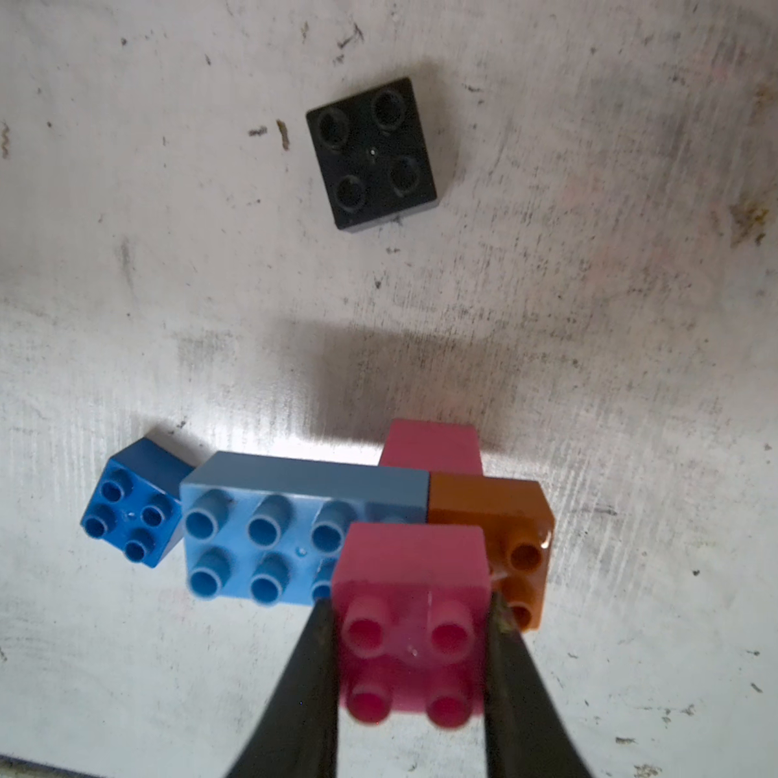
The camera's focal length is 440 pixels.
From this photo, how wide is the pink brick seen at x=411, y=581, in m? 0.029 metres
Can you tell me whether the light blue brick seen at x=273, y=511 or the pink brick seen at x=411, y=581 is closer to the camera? the pink brick
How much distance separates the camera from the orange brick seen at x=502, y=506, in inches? 4.4 inches
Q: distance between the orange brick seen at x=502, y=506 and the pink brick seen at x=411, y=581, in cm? 3.7 centimetres
